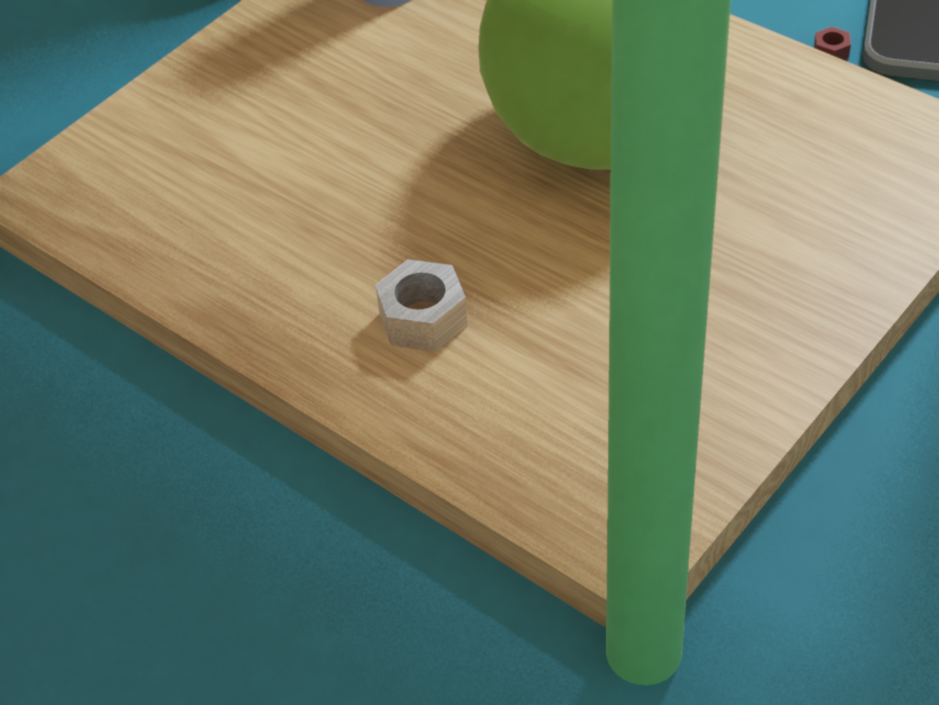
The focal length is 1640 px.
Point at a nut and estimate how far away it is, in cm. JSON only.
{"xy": [834, 42], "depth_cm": 63.2}
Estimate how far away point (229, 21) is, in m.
0.642
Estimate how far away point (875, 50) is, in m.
0.617
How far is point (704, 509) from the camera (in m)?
0.475
